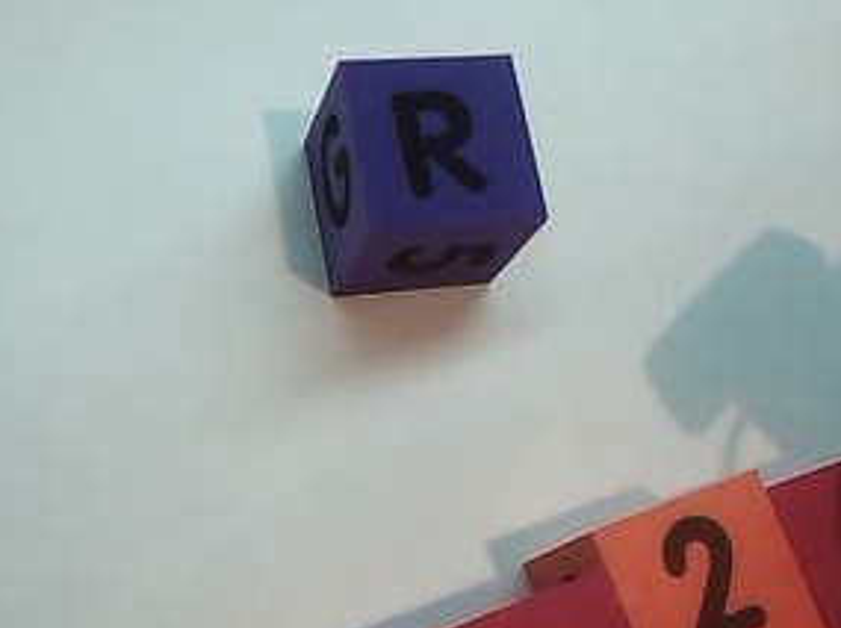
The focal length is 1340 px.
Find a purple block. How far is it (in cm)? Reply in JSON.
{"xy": [420, 154], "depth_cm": 35.2}
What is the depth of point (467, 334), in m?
0.394
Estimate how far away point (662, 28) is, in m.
0.454
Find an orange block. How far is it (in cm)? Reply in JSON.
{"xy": [700, 567], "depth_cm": 33.5}
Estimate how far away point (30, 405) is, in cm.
35.1
